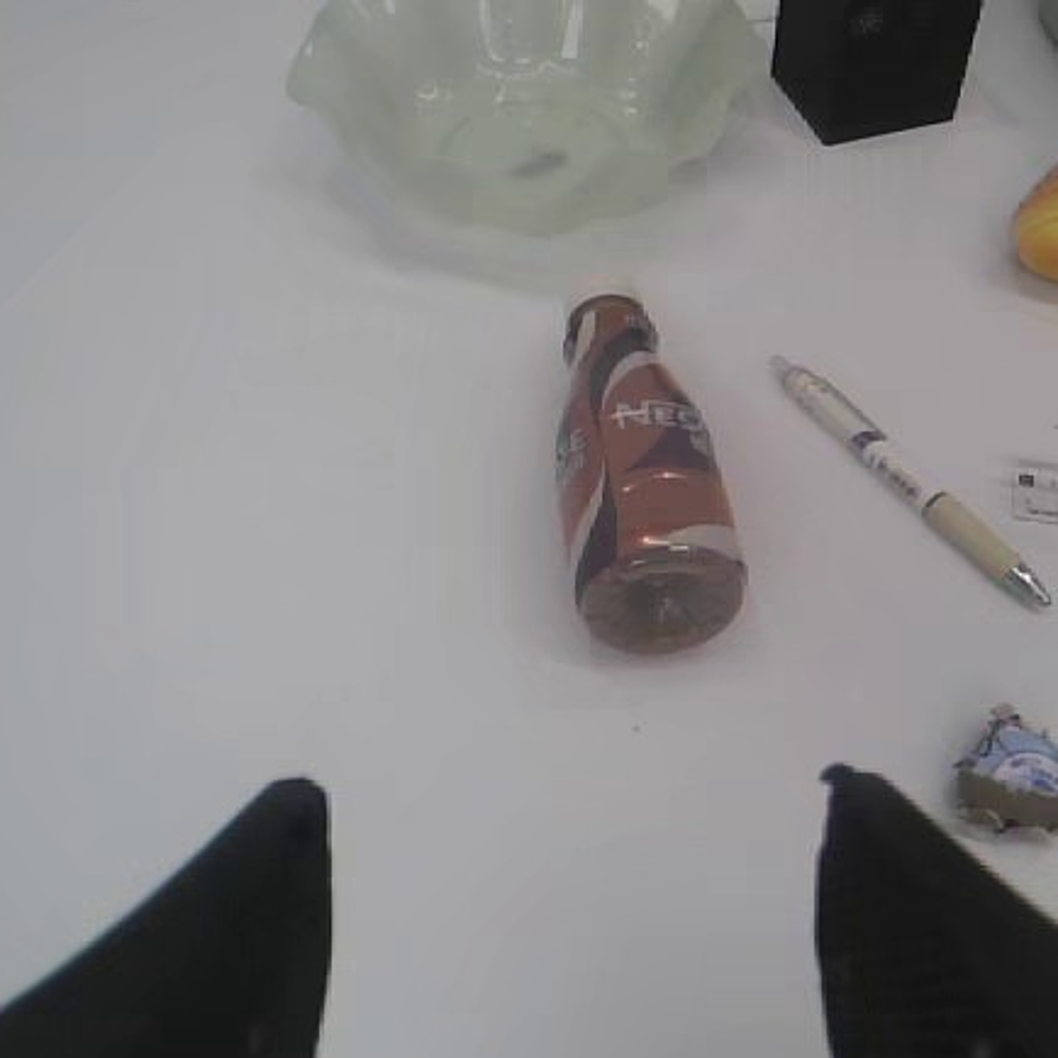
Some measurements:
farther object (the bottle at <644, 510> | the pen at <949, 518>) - the pen
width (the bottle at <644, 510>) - 54 mm
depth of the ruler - 453 mm
